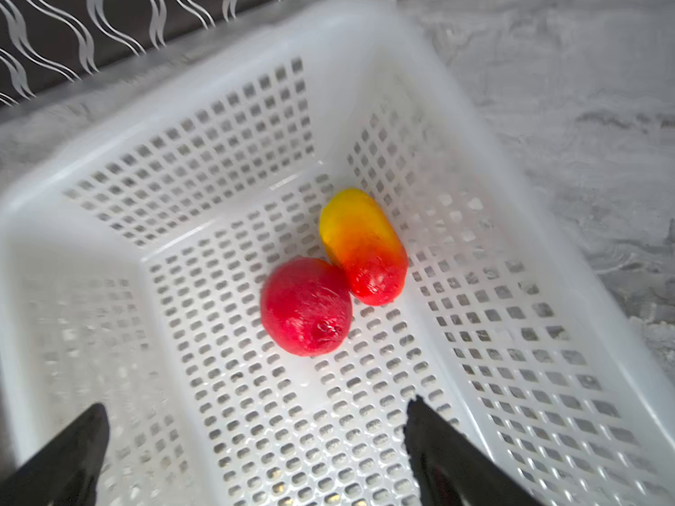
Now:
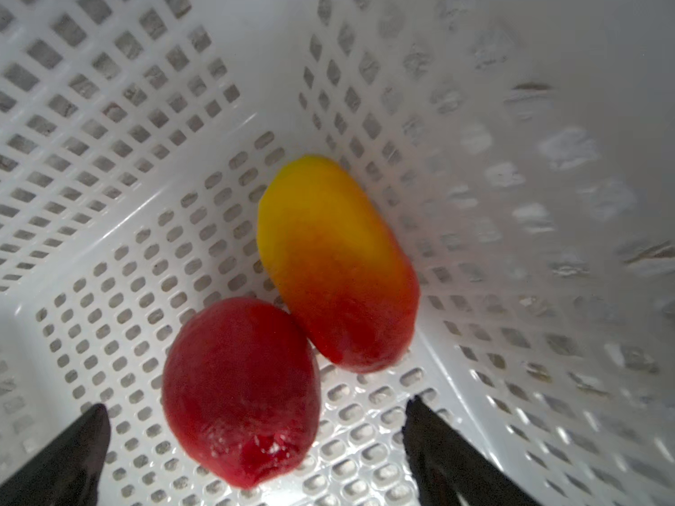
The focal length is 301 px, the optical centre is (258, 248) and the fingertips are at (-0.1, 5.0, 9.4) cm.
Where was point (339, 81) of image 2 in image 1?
[376, 152]
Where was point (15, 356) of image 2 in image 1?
[136, 290]
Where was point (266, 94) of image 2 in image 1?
[328, 153]
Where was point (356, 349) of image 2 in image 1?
[375, 287]
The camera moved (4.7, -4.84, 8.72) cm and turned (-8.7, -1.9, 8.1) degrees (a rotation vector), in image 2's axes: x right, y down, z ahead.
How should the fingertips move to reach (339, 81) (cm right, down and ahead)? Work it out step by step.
Same point in image 1: (376, 152)
Lens distortion: small
Without the rotation = (376, 152) rotated by (8.7, 1.9, -8.1) degrees = (377, 79)
Shift in x = 377 - 339 = 38 px
Pixels from centre = 377 - 258 = 119 px
Depth = (focal length * move right - pixels from centre * move ahead) / shift = (301 * 4.7 - 119 * 8.72) / 38 = (1414.7 - 1037.68) / 38 = 377.02 / 38 = 9.9 cm
Right of the camera ~ 2.6 cm
Down from the camera ~ -5.2 cm
Offset = (right, down, depth) - fingertips = (2.6, -5.2, 9.9) - (-0.1, 5.0, 9.4) = (2.7, -10.2, 0.5) cm
Is that point where the fingertips would close? no
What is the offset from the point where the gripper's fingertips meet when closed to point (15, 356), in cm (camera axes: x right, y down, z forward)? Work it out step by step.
Same point in image 1: (136, 290)
Lens distortion: small
Without the rotation = (136, 290) rotated by (8.7, 1.9, -8.1) degrees = (153, 260)
Shift in x = 153 - 15 = 138 px
Pixels from centre = 153 - 258 = -105 px
Depth = (focal length * move right - pixels from centre * move ahead) / shift = (301 * 4.7 - (-105) * 8.72) / 138 = (1414.7 - (-915.6)) / 138 = 2330.3 / 138 = 16.9 cm
Right of the camera ~ -13.6 cm
Down from the camera ~ 5.7 cm
Offset = (right, down, depth) - fingertips = (-13.6, 5.7, 16.9) - (-0.1, 5.0, 9.4) = (-13.5, 0.7, 7.5) cm
Is that point where the fingertips would close? no
